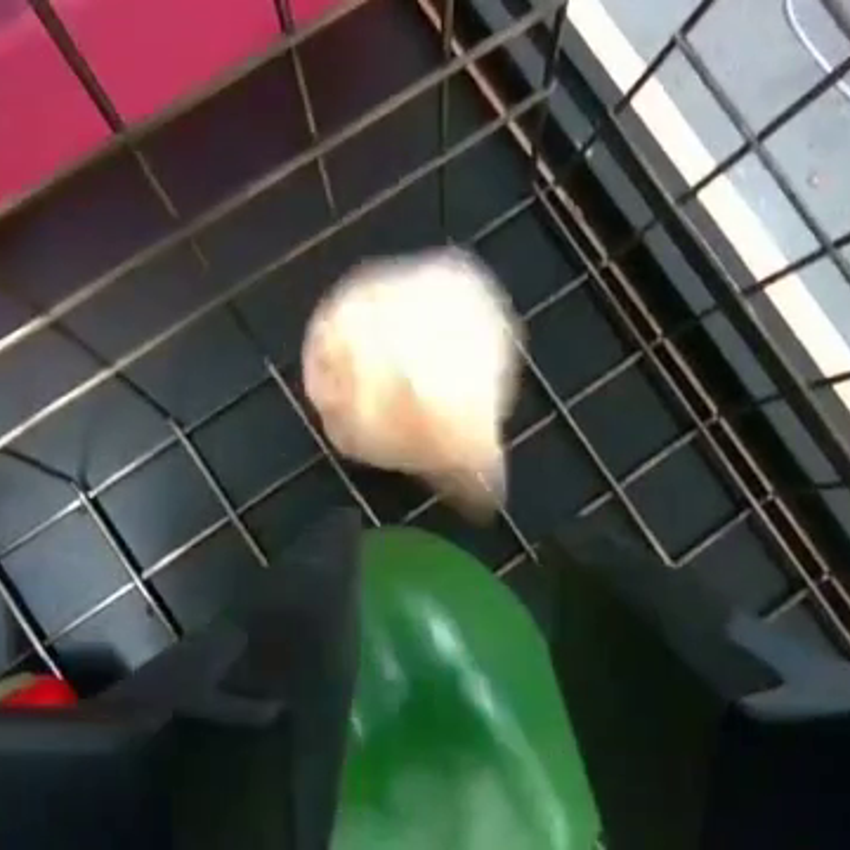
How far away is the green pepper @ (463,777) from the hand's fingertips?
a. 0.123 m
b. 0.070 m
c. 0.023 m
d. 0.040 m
d. 0.040 m

